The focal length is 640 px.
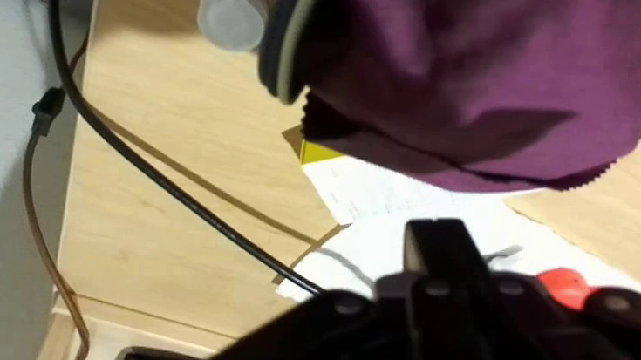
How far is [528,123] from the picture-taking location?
0.506ft

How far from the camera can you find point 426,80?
0.500 feet

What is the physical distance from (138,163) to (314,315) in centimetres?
25.0

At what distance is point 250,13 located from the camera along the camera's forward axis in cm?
27.8

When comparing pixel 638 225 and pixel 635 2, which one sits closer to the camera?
pixel 635 2

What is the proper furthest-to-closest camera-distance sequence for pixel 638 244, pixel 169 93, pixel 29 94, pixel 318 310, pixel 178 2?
pixel 29 94 → pixel 638 244 → pixel 169 93 → pixel 178 2 → pixel 318 310

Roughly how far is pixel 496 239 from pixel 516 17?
0.921 feet

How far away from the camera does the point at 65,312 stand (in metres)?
0.514

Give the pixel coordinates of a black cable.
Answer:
[170, 186]

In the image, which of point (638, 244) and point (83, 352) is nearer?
point (638, 244)

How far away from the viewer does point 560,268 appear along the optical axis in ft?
1.359

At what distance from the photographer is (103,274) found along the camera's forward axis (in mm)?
490

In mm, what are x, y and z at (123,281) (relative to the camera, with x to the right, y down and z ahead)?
(-153, 79, 494)

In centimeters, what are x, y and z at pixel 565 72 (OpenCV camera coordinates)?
(5.5, -2.4, 14.5)

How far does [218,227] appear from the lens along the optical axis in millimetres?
395

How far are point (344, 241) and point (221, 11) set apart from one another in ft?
0.626

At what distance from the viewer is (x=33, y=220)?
513 millimetres

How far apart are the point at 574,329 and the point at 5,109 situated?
93.3cm
